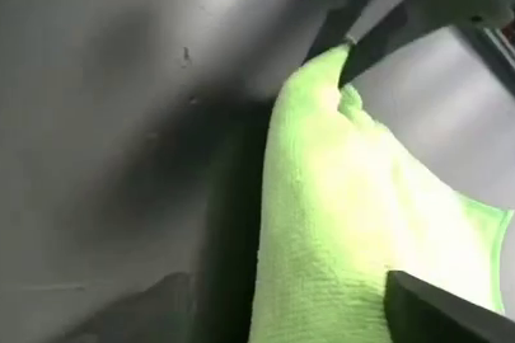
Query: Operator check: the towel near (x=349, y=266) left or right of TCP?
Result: right
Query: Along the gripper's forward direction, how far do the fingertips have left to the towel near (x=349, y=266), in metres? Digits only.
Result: 0.005
